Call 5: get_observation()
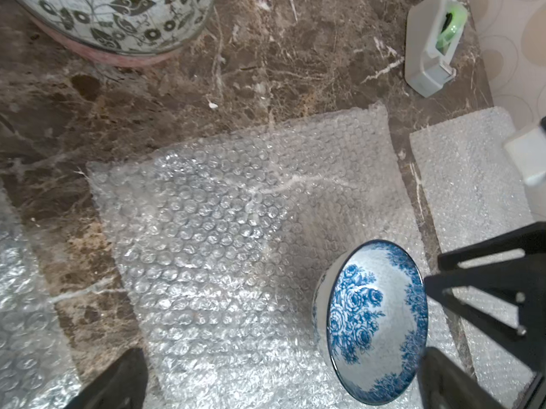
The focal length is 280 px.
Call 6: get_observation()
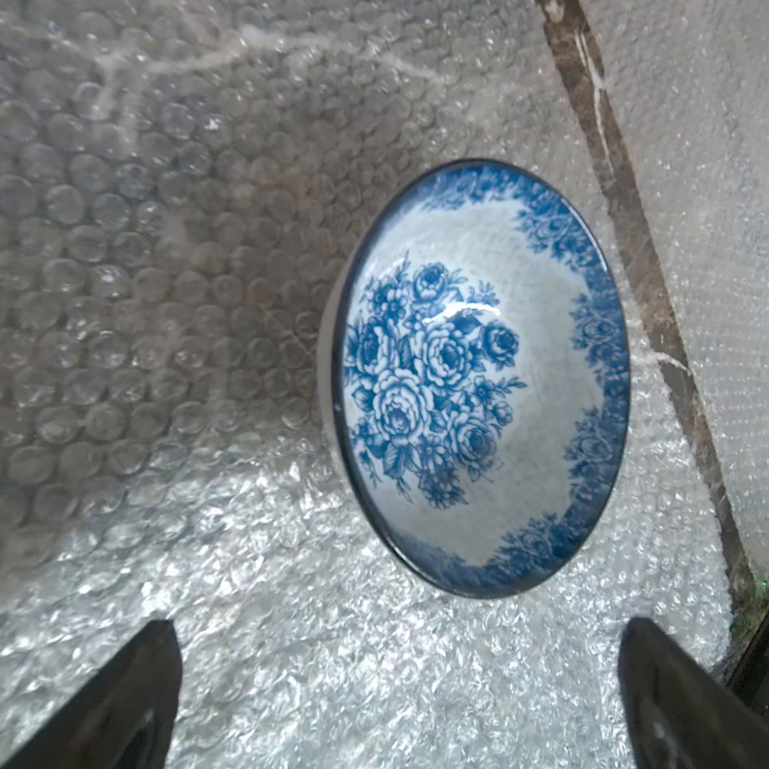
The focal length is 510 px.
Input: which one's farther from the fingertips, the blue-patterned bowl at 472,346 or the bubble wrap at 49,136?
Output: the bubble wrap
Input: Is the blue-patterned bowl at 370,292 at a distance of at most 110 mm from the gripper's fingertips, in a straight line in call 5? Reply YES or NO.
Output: NO
